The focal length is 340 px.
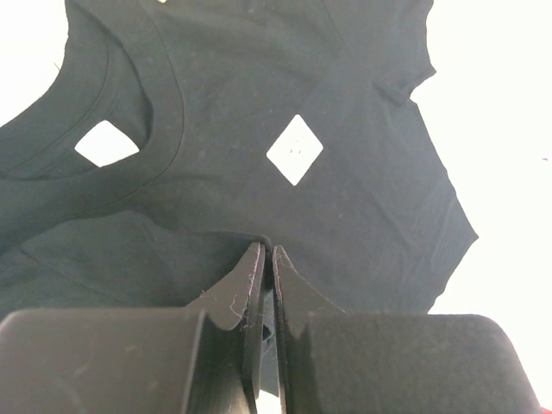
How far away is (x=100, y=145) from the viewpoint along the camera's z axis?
0.224 m

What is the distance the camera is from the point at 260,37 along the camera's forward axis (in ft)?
0.874

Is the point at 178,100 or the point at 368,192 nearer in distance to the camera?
the point at 178,100

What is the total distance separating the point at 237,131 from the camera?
281 millimetres

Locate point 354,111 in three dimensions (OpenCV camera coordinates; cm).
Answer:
(8.8, -10.3, 35.1)

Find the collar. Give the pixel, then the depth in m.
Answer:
(164, 129), 0.246 m

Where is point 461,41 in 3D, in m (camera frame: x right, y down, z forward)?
(0.244, -0.214, 0.424)

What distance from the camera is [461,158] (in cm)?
51.6

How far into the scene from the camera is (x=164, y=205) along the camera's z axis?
26.3 centimetres

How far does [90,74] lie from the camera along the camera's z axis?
20.9 cm

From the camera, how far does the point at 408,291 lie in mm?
545

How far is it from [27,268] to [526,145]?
0.805 meters

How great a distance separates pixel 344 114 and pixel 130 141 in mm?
211

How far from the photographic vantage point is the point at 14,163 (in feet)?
0.657

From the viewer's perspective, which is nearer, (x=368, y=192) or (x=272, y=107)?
(x=272, y=107)

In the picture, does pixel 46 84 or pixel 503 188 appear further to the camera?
pixel 503 188

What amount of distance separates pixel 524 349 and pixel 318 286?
61.3 cm

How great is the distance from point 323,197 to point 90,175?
226mm
